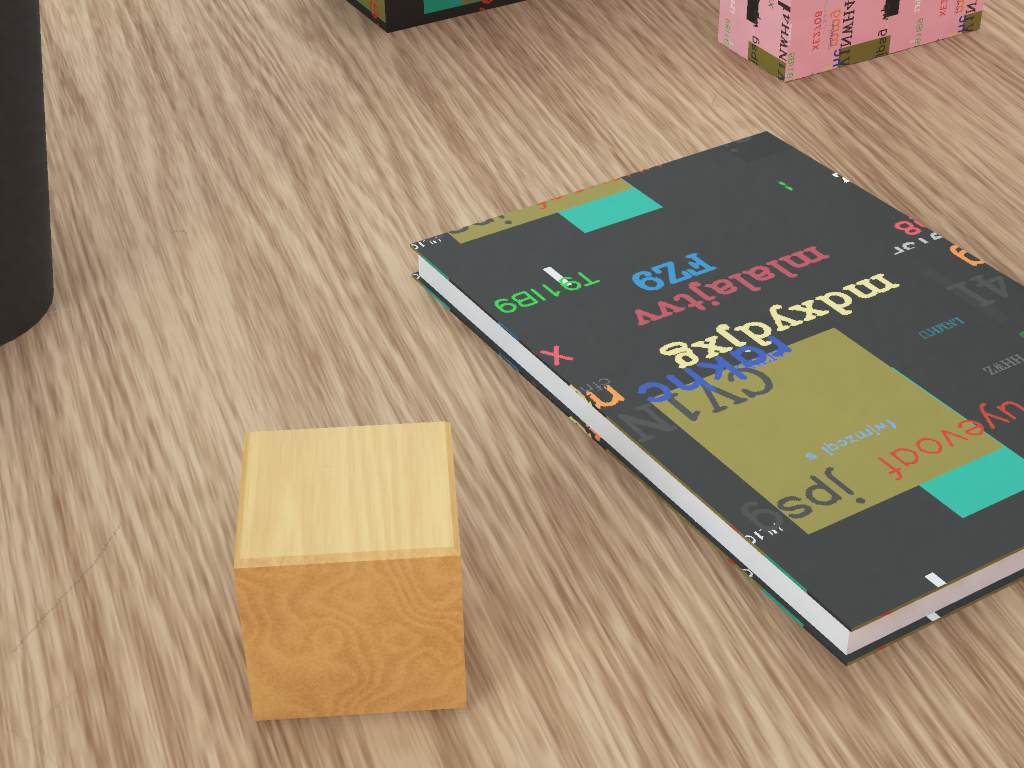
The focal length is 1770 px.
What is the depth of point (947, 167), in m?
0.566
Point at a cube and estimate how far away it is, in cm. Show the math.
Pixel: (350, 571)
Edges: (338, 427), (356, 714)
Size in pixels = √((356 − 338)² + (714 − 427)²) = 288 px
Physical size ≈ 6.1 cm
Distance from the camera = focal length × physical size ÷ size in pixels = 1770 × 6.1 ÷ 288 = 37.5 cm
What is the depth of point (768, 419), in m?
0.437
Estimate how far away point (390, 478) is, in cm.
36.5
